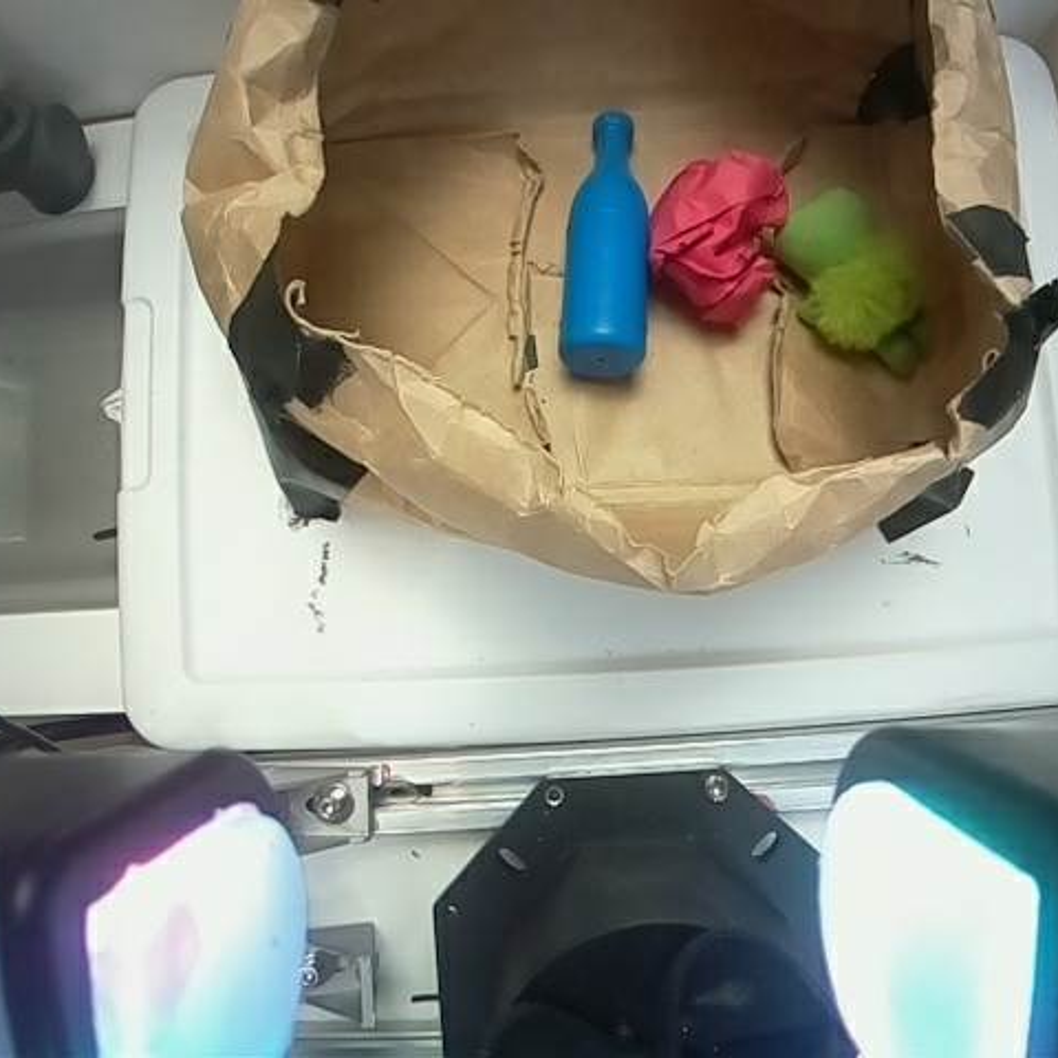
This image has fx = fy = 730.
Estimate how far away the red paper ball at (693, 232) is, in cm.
28.1
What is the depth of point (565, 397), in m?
0.29
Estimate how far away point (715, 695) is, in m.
0.28
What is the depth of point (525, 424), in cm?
29.4
